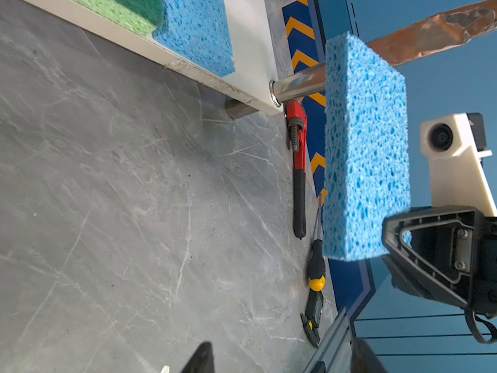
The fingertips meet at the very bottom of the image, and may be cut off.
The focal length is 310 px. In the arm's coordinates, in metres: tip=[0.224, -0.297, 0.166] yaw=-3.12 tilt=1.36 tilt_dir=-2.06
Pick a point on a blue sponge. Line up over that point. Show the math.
Blue sponge: at (366, 150)
Going straight down, the gripper lands at: (0, 367)
Offset right in the image ≈ 0.069 m
Offset up in the image ≈ 0.115 m
Image right, in the arm's axes = (cos(yaw), sin(yaw)) = (cos(-3.12), sin(-3.12)) = (-1.000, -0.022)
Image up, in the arm's axes = (-sin(yaw), cos(yaw)) = (0.022, -1.000)
Move = offset right × image right + offset up × image up = 0.069 × (-1.000, -0.022) + 0.115 × (0.022, -1.000) = (-0.066, -0.117) m
New position = tip + move = (0.224, -0.297) + (-0.066, -0.117) = (0.158, -0.414) m
Distance to move = √((-0.066)² + (-0.117)²) = 0.134 m
Lined up before moving (within 0.02 m)? 0.134 ≥ 0.02, so no
